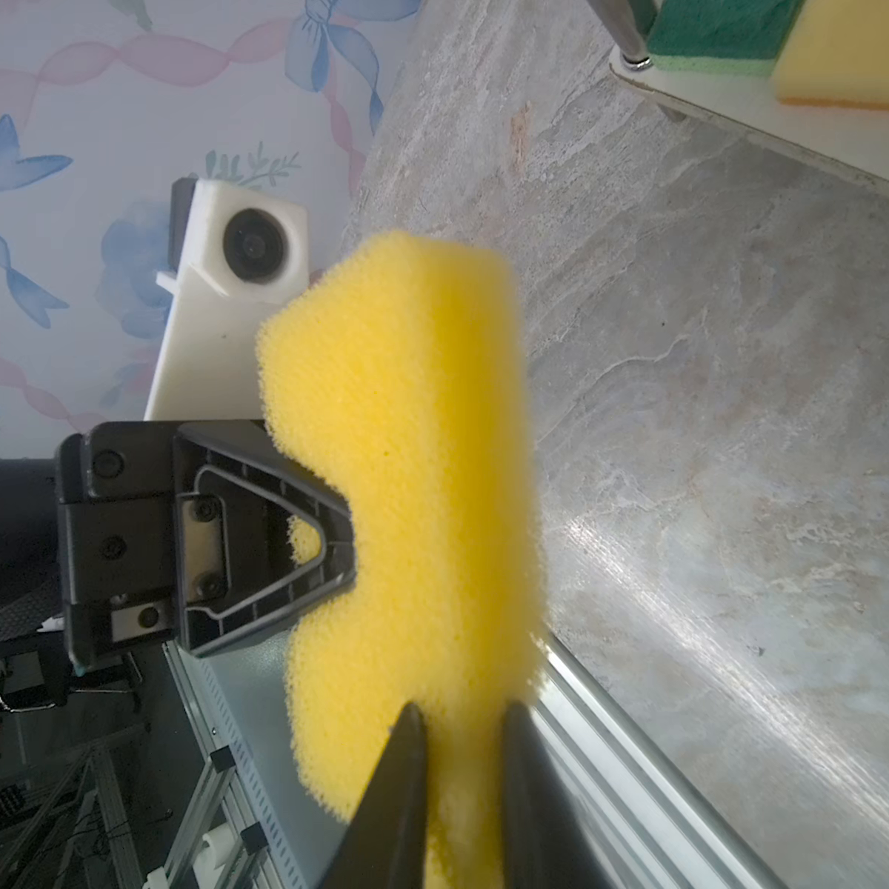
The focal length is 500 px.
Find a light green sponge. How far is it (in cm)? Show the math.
Pixel: (706, 35)
Edges: (648, 37), (786, 37)
Apparent size = 786 - 648 = 138 px
Real size ~ 7.0 cm
Depth = focal length * real size / apparent size = 500 * 7.0 / 138 = 25.4 cm
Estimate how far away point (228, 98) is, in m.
0.49
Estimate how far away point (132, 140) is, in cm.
46.0
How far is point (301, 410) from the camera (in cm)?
12.2
